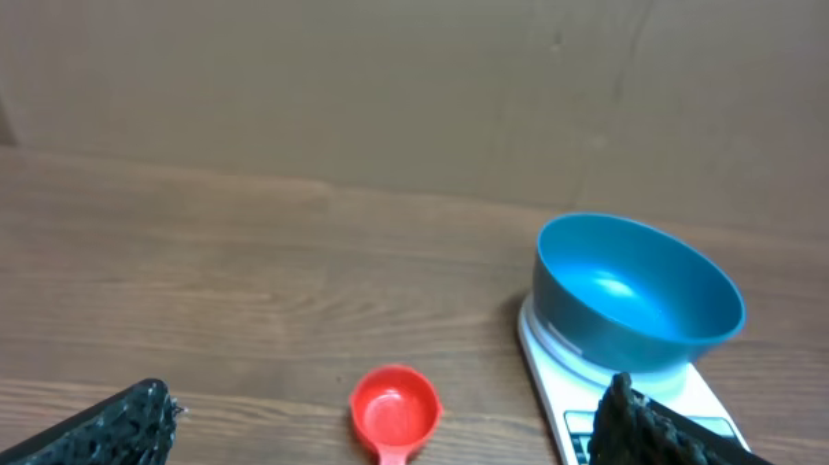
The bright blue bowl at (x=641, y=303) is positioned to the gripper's right.
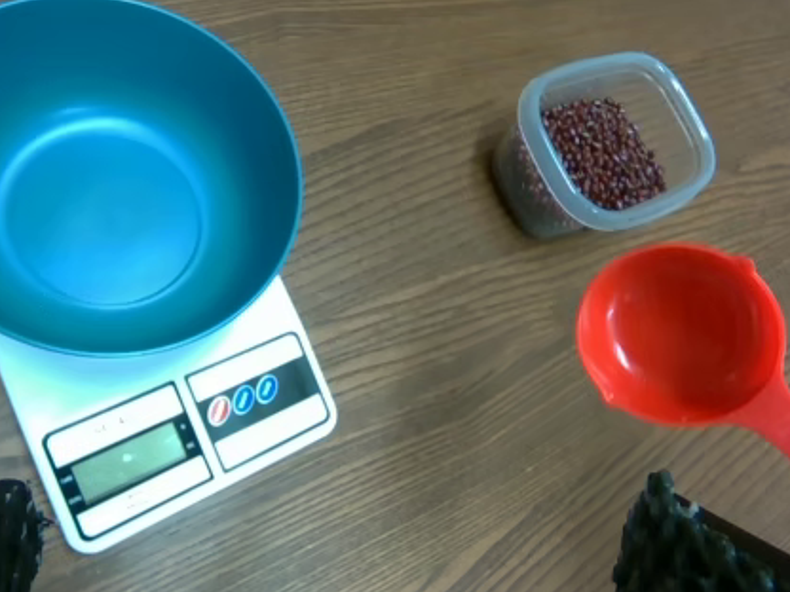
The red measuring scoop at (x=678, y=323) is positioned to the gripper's right.
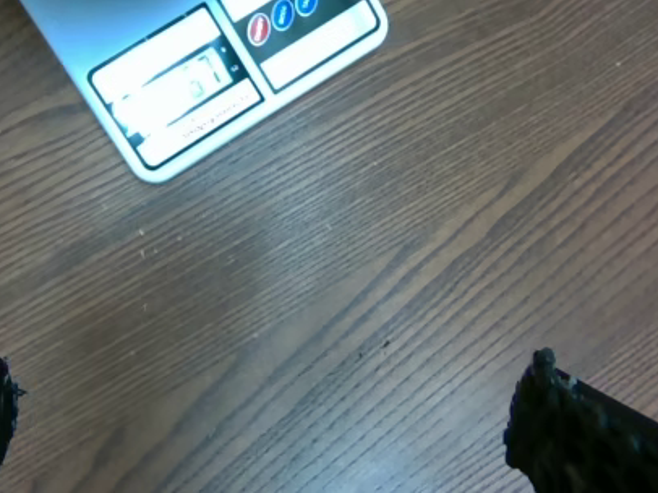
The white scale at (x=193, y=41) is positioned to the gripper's left.
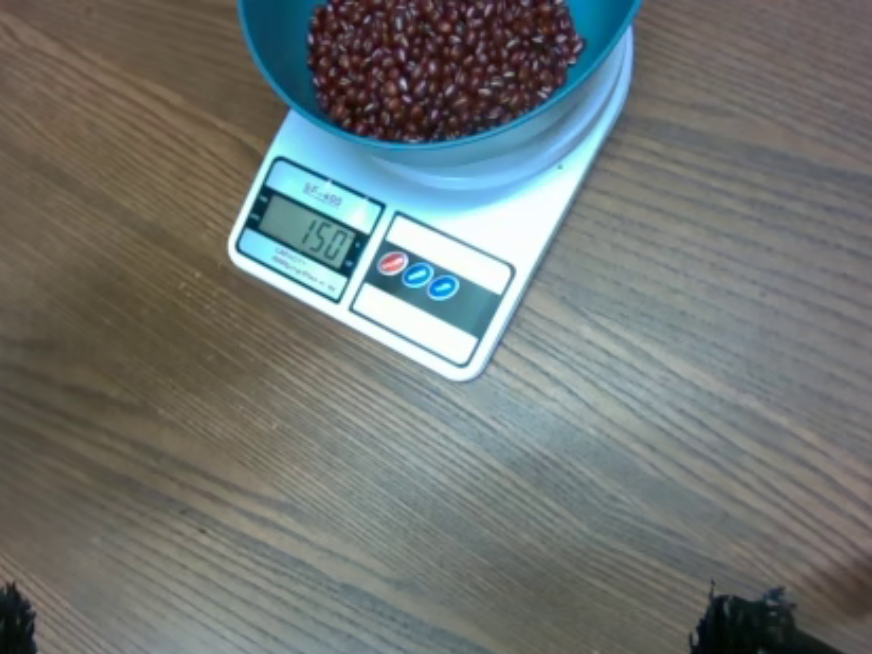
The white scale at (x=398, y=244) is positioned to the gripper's right.
